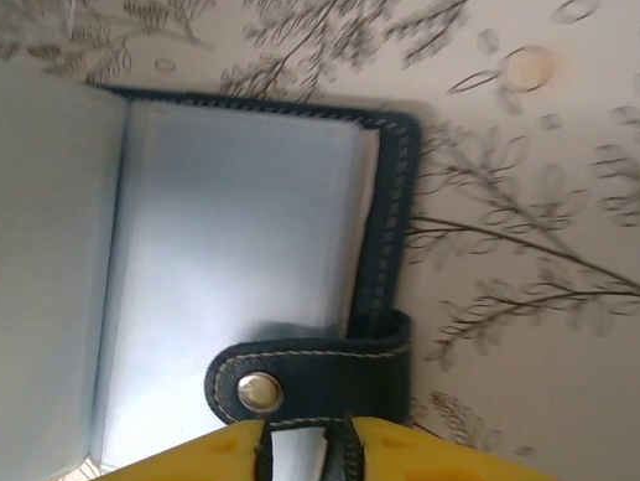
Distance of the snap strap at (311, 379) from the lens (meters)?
Its depth is about 0.100 meters.
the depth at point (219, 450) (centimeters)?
Depth: 7.5 centimeters.
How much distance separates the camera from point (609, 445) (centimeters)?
9.6 centimeters, roughly.
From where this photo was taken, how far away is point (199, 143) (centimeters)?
11.3 centimeters, roughly.
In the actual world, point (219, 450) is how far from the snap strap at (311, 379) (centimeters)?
~2.9 centimeters
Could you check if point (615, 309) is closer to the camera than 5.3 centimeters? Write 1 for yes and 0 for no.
0
